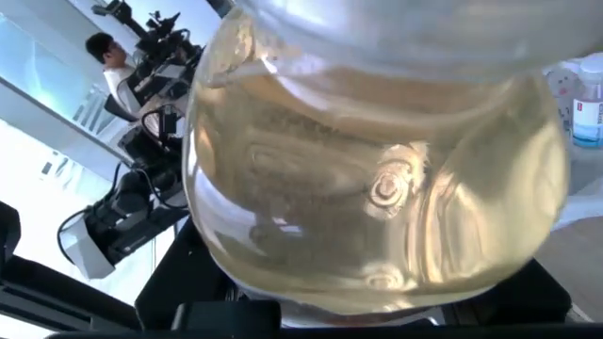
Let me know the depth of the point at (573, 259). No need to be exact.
Close to 0.46 meters.
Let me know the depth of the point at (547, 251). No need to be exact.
Close to 0.48 meters.
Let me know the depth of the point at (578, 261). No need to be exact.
Close to 0.46 meters.
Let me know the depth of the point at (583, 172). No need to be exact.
Close to 0.50 meters.
